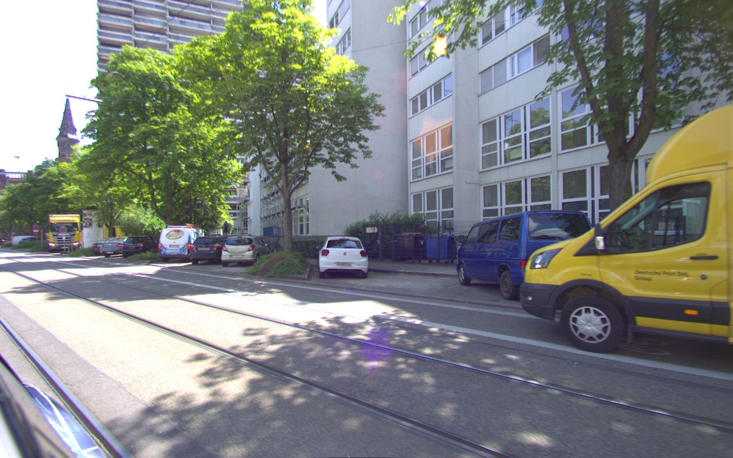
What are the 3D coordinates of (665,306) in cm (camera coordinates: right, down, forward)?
(341, 86, 427)

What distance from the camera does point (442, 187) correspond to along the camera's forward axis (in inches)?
934

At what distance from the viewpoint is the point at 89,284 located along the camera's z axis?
1267 centimetres

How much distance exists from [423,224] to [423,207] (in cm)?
448

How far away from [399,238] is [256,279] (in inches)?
293

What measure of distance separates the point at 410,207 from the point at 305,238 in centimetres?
788

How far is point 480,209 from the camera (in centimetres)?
2298

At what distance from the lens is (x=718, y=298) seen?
394 cm

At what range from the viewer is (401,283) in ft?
41.2

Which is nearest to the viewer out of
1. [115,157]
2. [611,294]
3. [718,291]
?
[718,291]

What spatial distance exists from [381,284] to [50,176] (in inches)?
2002

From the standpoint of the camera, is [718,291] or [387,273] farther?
[387,273]

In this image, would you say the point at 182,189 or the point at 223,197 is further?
the point at 223,197

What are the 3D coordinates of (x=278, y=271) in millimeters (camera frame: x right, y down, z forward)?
(-2912, 1489, 13380)

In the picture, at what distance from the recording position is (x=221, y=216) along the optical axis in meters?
29.6

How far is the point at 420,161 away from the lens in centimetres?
2611

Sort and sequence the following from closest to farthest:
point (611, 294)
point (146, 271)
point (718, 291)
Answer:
point (718, 291) → point (611, 294) → point (146, 271)

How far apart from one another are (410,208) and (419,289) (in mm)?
16983

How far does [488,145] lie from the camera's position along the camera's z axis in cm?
2244

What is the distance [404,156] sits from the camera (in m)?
29.3

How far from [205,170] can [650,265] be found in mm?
30195

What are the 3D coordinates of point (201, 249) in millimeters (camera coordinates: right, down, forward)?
(-8154, 1058, 19513)

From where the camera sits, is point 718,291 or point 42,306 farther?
point 42,306
